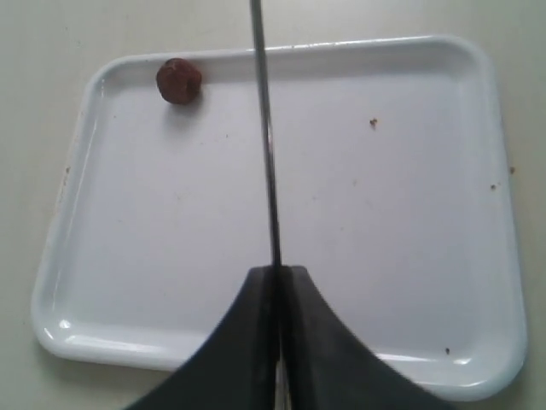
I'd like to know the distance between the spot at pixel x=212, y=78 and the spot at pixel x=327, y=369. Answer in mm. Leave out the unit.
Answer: 241
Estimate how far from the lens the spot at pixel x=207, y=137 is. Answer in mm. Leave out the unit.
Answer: 266
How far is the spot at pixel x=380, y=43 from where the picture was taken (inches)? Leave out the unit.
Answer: 10.1
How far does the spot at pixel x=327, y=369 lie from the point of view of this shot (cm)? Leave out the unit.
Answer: 6.9
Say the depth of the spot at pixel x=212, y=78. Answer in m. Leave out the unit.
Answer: 0.281
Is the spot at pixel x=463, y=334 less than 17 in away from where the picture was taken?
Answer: yes
